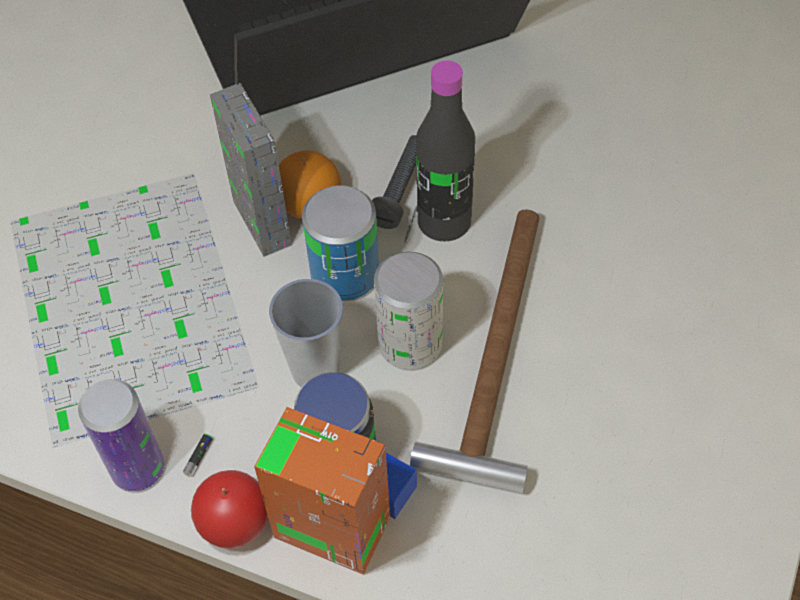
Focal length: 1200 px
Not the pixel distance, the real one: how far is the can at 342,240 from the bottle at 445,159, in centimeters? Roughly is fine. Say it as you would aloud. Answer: Thirteen centimetres.
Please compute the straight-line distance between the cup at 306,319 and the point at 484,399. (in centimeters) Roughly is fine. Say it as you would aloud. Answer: Nineteen centimetres.
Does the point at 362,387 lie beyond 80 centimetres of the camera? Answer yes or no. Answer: Yes.
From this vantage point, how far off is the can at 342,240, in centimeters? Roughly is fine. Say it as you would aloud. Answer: One hundred eighteen centimetres.
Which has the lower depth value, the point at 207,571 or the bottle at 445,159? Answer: The bottle at 445,159.
